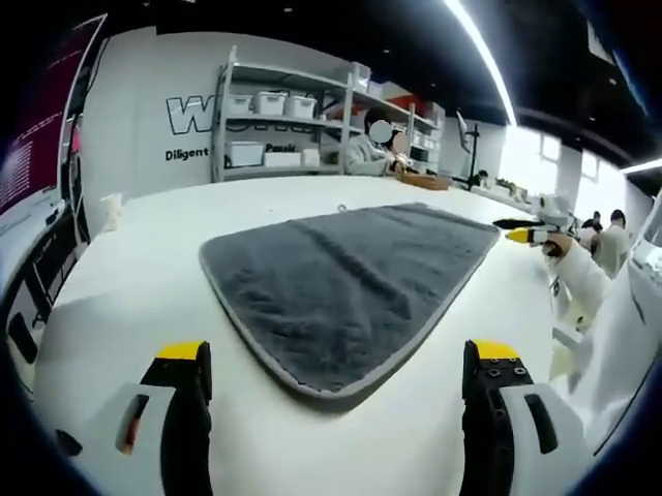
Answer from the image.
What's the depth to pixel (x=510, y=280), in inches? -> around 11.8 inches
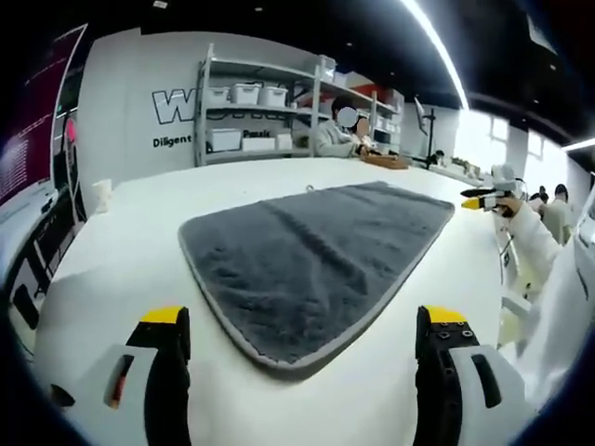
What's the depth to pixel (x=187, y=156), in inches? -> around 85.1 inches
